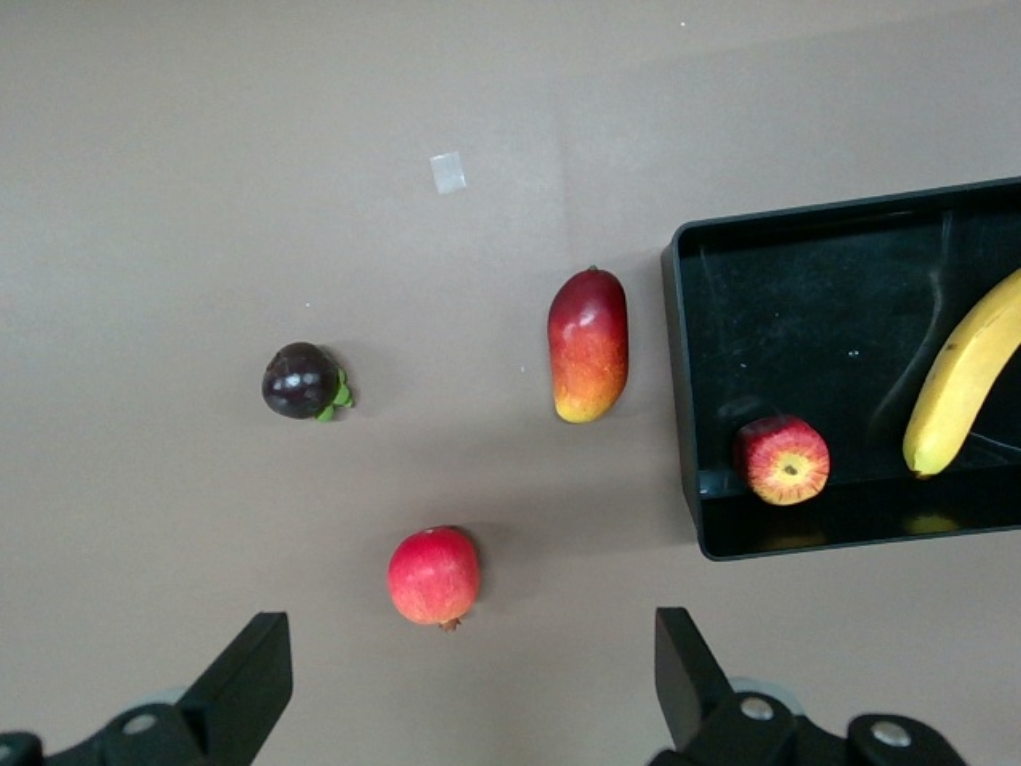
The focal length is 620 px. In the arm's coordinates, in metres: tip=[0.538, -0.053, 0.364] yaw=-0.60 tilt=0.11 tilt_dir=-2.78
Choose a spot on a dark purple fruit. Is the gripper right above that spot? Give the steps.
Dark purple fruit: pixel (303, 382)
Where the gripper would land: (530, 385)
Error right in the image ≈ -0.177 m
Error up in the image ≈ 0.015 m
Image right, in the arm's axes = (cos(yaw), sin(yaw)) = (cos(-0.60), sin(-0.60)) = (0.825, -0.565)
Image up, in the arm's axes = (-sin(yaw), cos(yaw)) = (0.565, 0.825)
Move = error right · image right + error up · image up = -0.177 · (0.825, -0.565) + 0.015 · (0.565, 0.825) = (-0.138, 0.112) m
New position = tip + move = (0.538, -0.053) + (-0.138, 0.112) = (0.400, 0.059) m
Distance to move = √((-0.138)² + 0.112²) = 0.178 m
Lined up (within 0.02 m)? 0.178 ≥ 0.02, so no
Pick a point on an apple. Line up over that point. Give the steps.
Apple: pixel (782, 455)
Where the gripper would land: (530, 385)
Error right in the image ≈ 0.191 m
Error up in the image ≈ -0.046 m
Image right, in the arm's axes = (cos(yaw), sin(yaw)) = (cos(-0.60), sin(-0.60)) = (0.825, -0.565)
Image up, in the arm's axes = (-sin(yaw), cos(yaw)) = (0.565, 0.825)
Move = error right · image right + error up · image up = 0.191 · (0.825, -0.565) + (-0.046) · (0.565, 0.825) = (0.132, -0.146) m
New position = tip + move = (0.538, -0.053) + (0.132, -0.146) = (0.670, -0.199) m
Distance to move = √(0.132² + (-0.146)²) = 0.197 m
Already lined up (within 0.02 m)? 0.197 ≥ 0.02, so no
